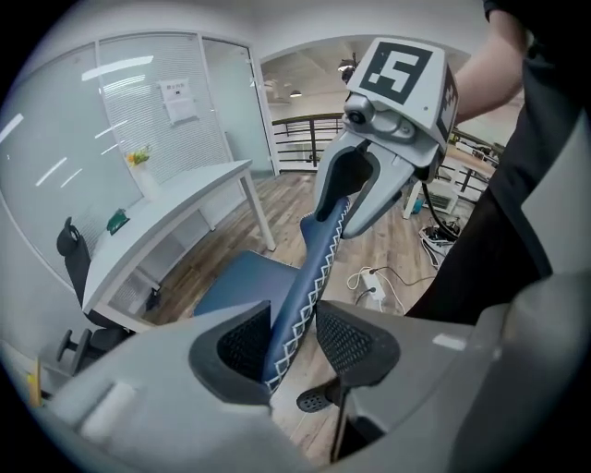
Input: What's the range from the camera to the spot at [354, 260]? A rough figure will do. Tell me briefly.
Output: Maybe 1.02 m.
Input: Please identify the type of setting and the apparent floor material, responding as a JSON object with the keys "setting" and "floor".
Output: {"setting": "indoor office-like room", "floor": "wood-look planks"}
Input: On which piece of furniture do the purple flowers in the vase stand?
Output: The flowers are yellow; they stand on the table.
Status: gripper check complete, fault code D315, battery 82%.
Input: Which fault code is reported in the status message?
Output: The reported fault code is D315.
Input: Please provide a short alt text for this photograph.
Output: Two grey grippers with black fingers hold a blue item with white zigzag stitching, while a person in dark clothing stands nearby.
